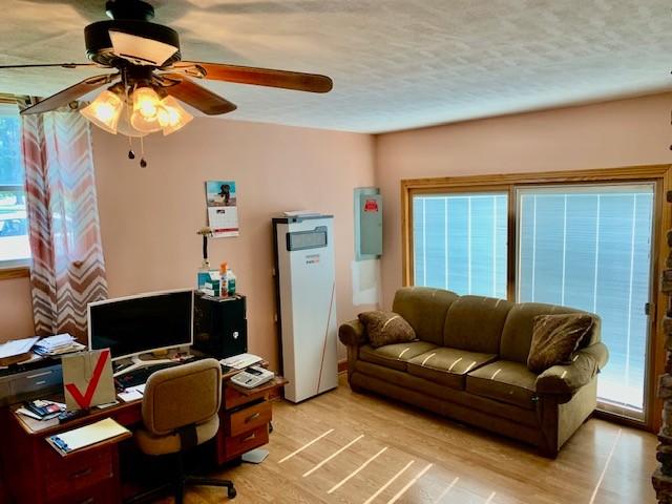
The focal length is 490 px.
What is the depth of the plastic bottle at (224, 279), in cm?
352.1
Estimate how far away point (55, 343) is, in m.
2.902
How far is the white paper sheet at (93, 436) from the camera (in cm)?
233.0
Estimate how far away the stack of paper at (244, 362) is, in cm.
329.3
